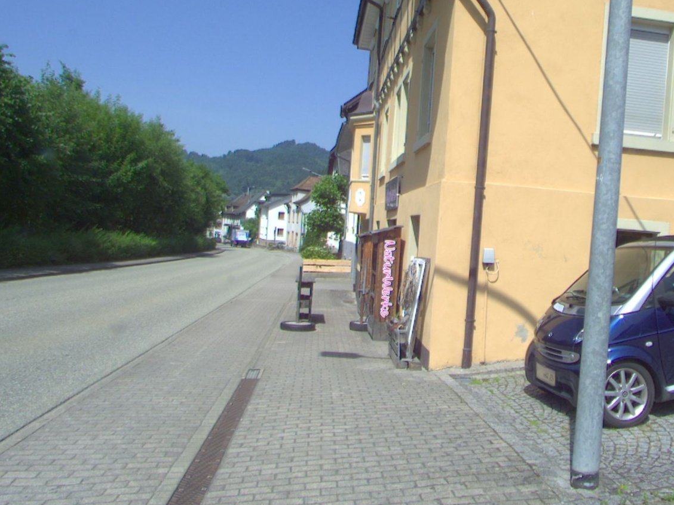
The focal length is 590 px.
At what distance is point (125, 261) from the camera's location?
106 feet

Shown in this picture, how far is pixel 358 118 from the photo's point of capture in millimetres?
19024

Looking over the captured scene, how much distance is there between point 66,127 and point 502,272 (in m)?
30.7

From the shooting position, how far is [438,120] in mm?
7983

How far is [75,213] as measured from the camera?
111ft

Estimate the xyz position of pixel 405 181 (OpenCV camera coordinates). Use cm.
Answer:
(131, -129, 1097)

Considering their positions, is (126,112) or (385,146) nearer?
(385,146)

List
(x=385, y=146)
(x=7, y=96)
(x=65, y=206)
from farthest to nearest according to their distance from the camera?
(x=65, y=206) > (x=7, y=96) > (x=385, y=146)

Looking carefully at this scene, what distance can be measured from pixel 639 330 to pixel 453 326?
2.93 metres

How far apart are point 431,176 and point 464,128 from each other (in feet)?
3.84

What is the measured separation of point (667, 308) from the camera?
4661 millimetres

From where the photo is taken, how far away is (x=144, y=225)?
45926mm

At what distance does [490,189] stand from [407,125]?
5045 millimetres

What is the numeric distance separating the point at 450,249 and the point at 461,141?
1.33 m

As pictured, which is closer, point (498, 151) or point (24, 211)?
point (498, 151)

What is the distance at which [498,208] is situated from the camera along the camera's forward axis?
7298 millimetres

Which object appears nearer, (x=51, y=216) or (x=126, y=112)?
(x=51, y=216)

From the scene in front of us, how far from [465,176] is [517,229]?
94 cm

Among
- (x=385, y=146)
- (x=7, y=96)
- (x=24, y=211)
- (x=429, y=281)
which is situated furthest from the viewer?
(x=24, y=211)

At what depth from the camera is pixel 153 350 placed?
8413 mm

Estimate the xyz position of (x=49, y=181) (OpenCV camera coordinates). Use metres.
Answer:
(-12.58, -3.06, 27.88)

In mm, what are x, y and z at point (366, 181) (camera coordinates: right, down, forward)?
(1004, -2207, 18968)

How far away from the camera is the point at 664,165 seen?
740 cm
